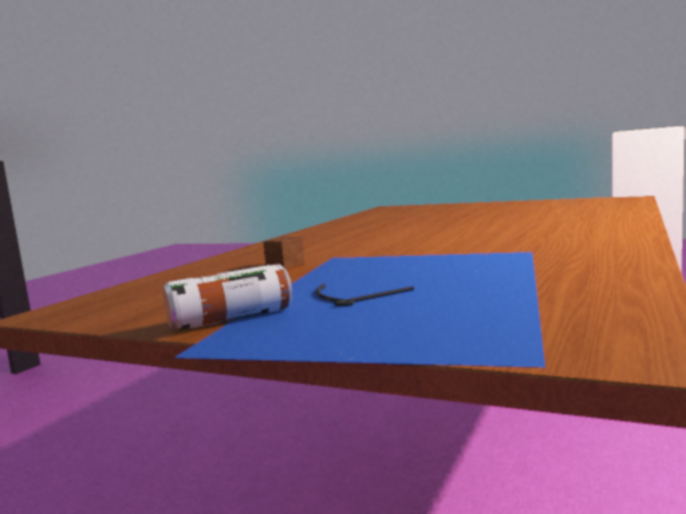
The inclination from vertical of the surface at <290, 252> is 1 deg.
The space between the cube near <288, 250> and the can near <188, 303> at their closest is 21.9cm.
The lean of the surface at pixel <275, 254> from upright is 0 deg.
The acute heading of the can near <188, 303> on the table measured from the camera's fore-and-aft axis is 65 deg.
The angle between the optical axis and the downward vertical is 80 deg.
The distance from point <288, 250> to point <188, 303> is 33.3cm.
